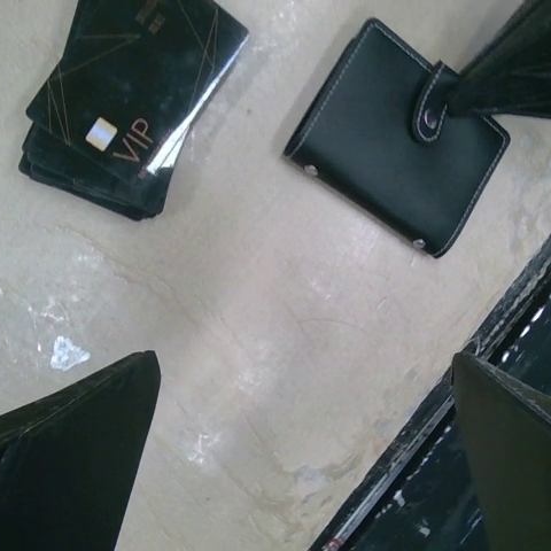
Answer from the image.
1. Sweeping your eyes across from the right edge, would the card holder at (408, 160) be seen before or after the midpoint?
before
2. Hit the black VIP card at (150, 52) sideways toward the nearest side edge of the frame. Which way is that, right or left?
left
